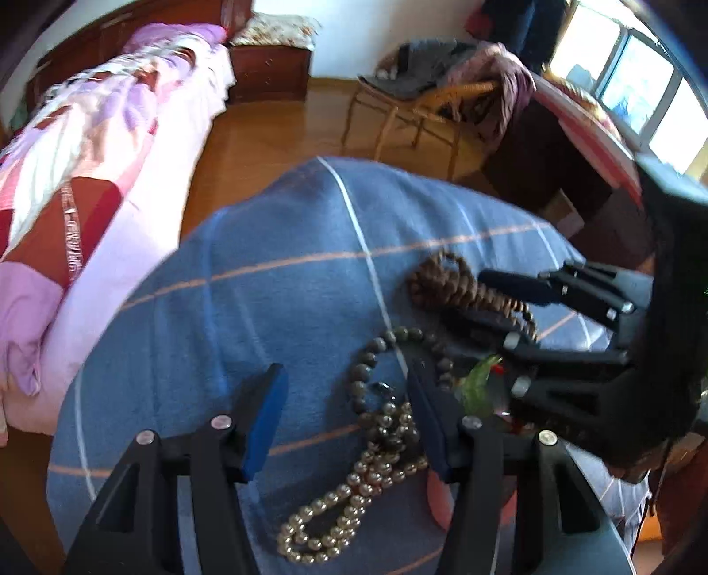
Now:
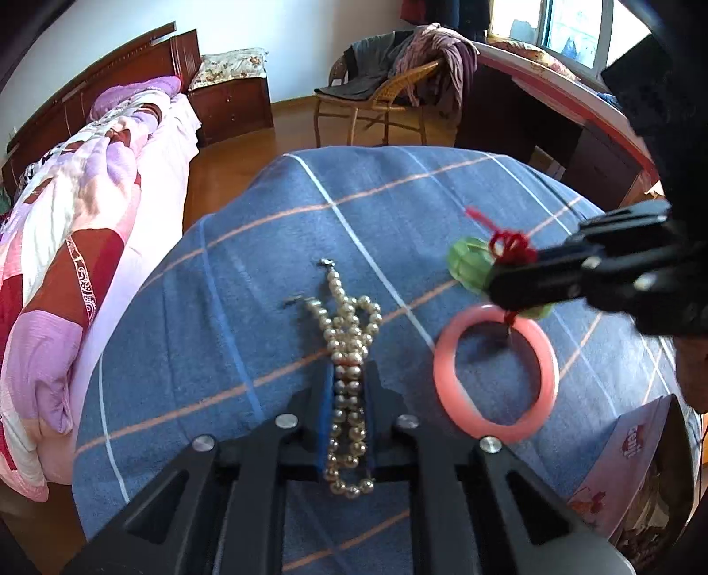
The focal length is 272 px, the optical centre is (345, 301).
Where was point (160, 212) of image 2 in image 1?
[169, 166]
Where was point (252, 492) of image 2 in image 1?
on the gripper
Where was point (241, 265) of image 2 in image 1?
[249, 316]
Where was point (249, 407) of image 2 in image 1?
hidden
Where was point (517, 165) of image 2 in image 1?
[557, 240]
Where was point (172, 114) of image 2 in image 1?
[208, 65]
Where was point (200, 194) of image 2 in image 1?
[215, 152]
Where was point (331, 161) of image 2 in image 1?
[373, 192]
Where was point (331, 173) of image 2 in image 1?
[372, 210]
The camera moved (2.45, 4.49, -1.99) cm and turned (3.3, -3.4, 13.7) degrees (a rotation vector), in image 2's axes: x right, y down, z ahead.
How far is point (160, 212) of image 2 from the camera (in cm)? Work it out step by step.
In image 1: (169, 166)
Lens distortion: too large to triangulate
Depth by eye ≈ 61.2 cm
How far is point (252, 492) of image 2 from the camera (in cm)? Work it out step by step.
In image 1: it moves with the camera, so can't triangulate
Depth by eye ≈ 4.8 cm
